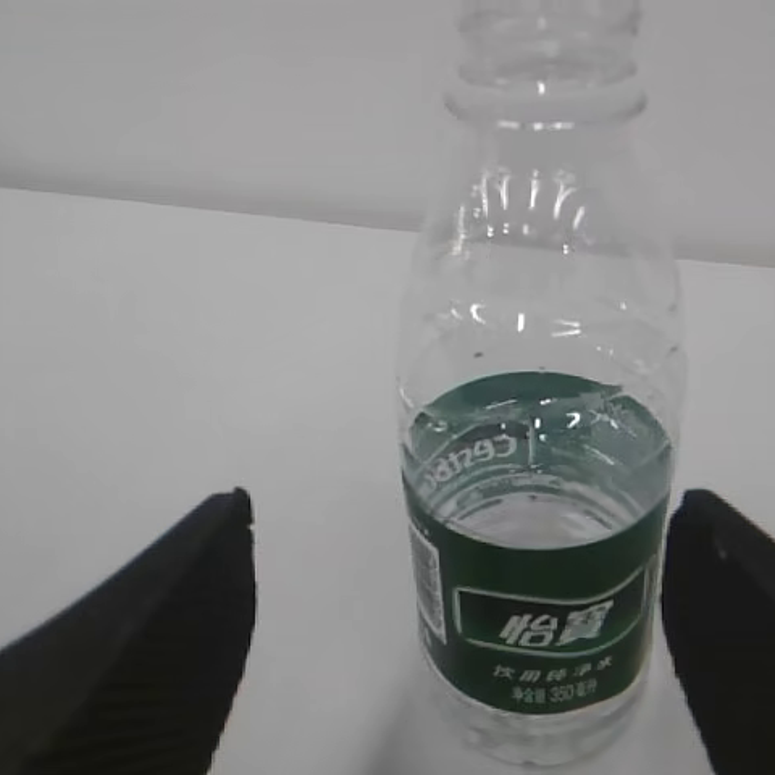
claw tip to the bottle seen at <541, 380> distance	5 centimetres
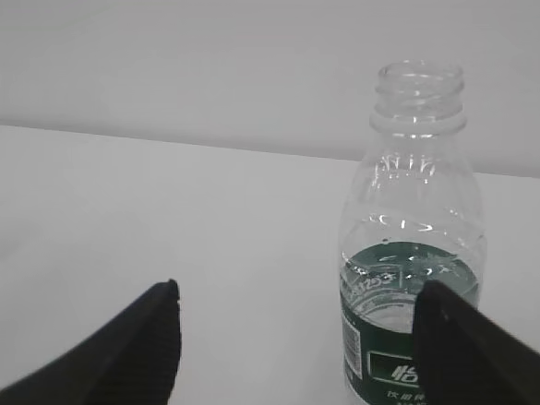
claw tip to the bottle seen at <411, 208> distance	30 centimetres
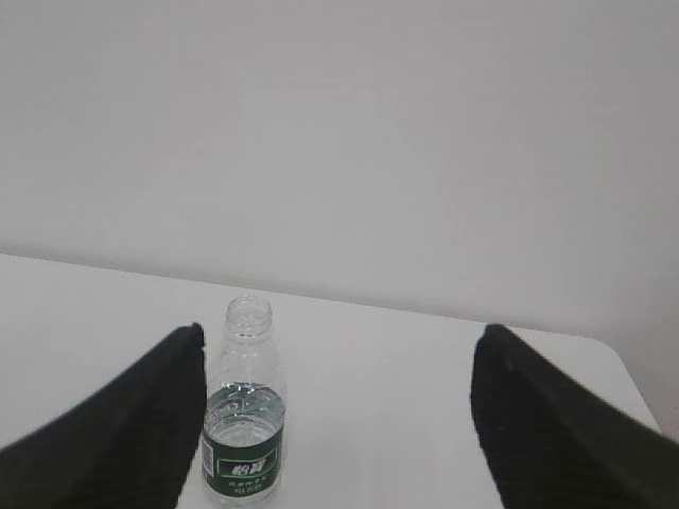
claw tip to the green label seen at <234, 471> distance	29 centimetres
